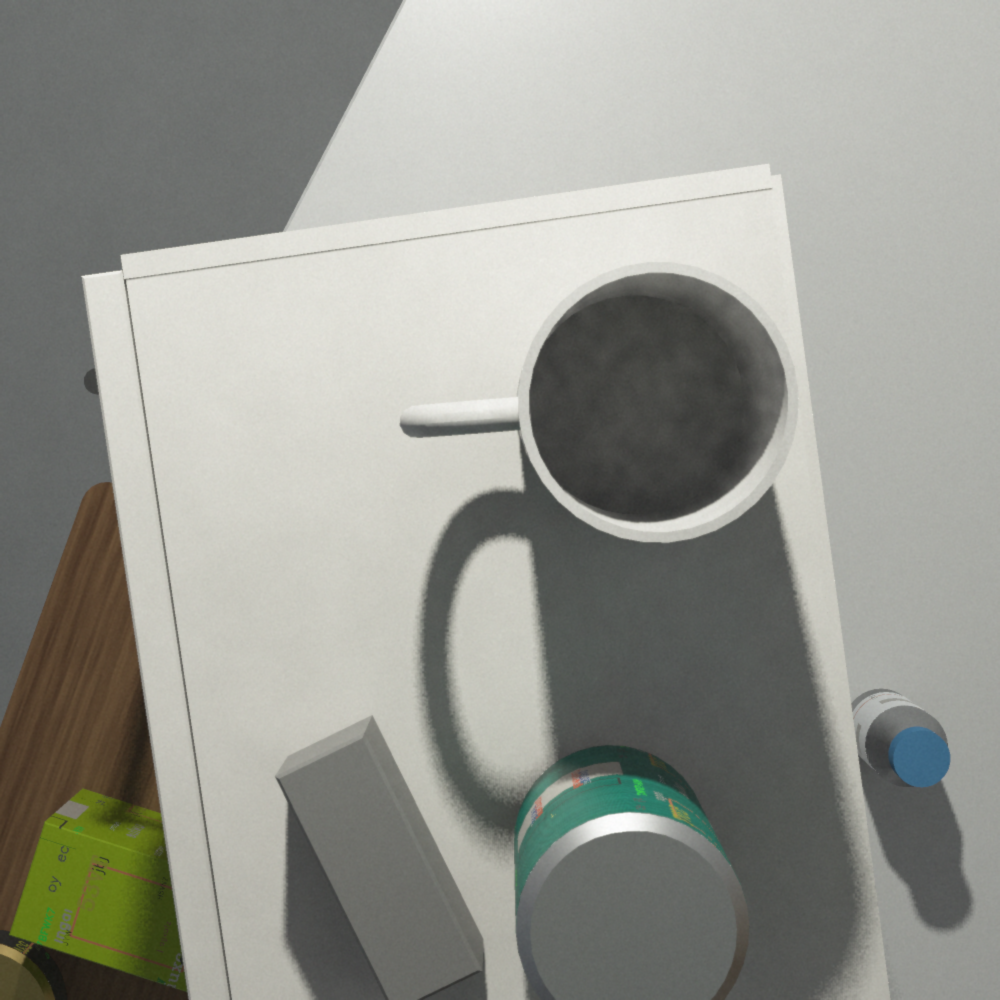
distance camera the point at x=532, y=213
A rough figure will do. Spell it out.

Six hundred fifty-five millimetres

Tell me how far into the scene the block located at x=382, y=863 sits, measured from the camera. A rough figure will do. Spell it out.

Six hundred twenty-five millimetres

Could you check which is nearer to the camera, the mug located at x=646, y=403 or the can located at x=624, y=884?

The can

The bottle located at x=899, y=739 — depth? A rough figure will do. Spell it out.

One thousand fifteen millimetres

